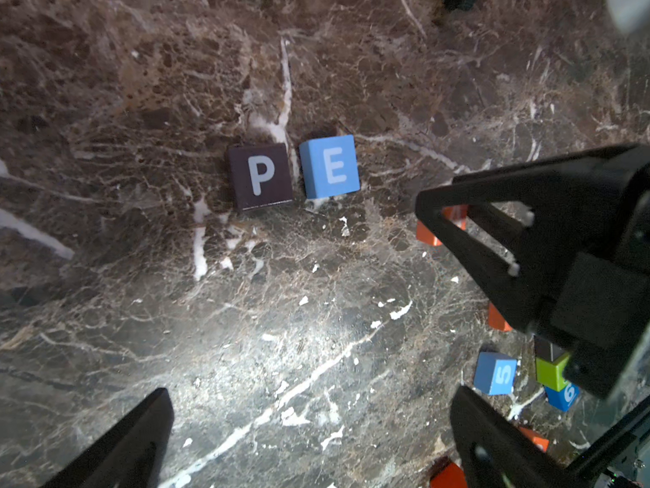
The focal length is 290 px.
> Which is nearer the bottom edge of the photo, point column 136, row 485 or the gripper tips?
Point column 136, row 485.
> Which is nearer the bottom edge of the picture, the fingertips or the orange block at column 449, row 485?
The orange block at column 449, row 485.
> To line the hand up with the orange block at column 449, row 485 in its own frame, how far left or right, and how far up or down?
Right 11.2 cm; down 18.1 cm.
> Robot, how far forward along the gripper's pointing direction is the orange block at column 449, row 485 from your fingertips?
Roughly 6.0 cm.
